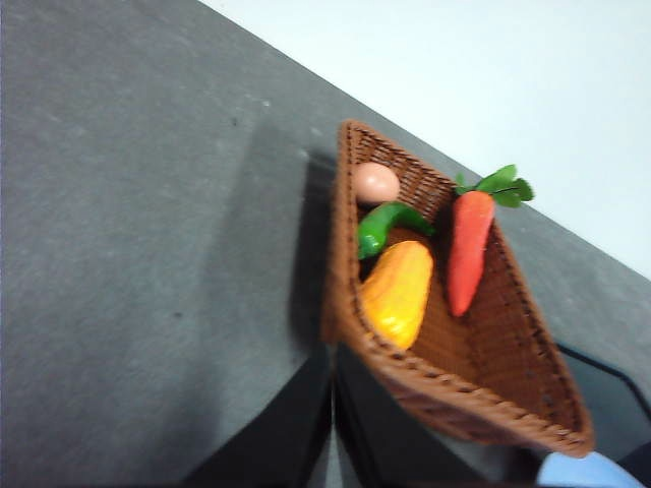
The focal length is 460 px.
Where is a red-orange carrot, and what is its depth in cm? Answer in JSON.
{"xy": [468, 248], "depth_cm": 43.1}
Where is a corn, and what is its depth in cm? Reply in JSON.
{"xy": [400, 293], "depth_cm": 29.4}
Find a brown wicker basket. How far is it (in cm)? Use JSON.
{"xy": [464, 409], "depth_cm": 24.7}
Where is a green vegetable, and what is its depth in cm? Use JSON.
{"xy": [382, 225], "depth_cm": 38.3}
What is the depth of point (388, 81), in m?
0.72
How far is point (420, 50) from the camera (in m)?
0.69
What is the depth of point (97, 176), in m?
0.30
